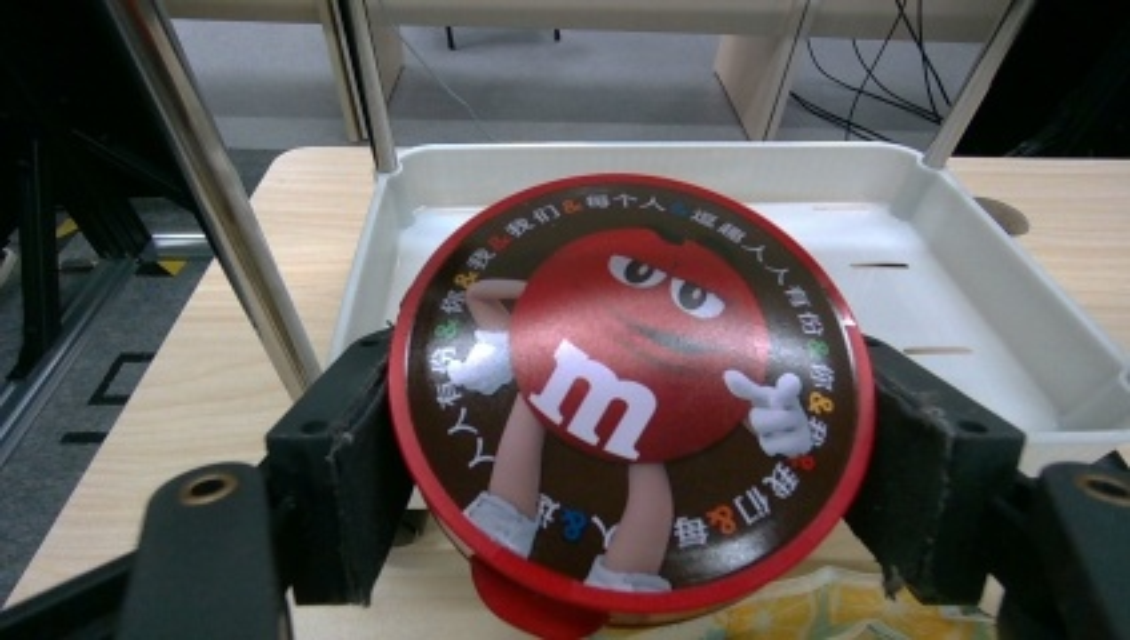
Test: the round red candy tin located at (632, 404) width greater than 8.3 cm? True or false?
False.
